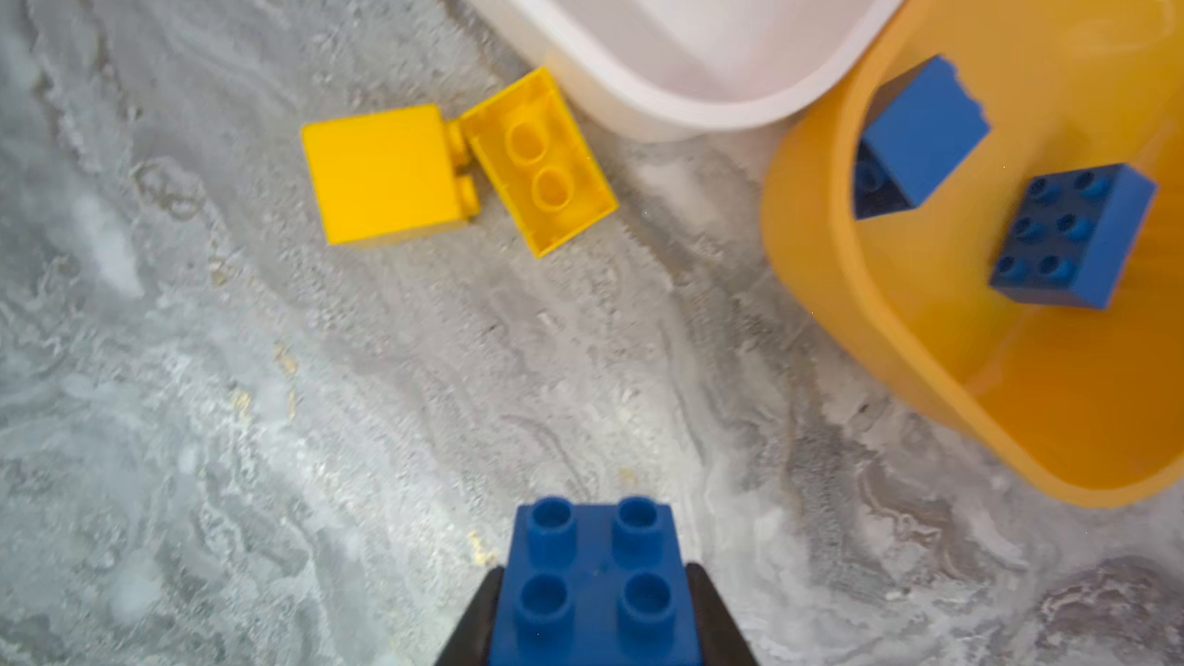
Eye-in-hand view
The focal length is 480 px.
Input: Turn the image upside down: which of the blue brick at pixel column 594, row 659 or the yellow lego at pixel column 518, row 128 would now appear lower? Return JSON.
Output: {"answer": "the yellow lego"}
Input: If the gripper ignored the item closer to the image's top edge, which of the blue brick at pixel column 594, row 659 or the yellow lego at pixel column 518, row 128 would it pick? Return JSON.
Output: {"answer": "the blue brick"}
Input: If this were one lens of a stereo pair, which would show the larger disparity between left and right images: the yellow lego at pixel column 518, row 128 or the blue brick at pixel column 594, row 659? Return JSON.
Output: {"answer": "the blue brick"}
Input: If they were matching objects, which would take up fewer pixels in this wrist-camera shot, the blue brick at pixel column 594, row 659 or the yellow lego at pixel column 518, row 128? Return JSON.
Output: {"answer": "the yellow lego"}
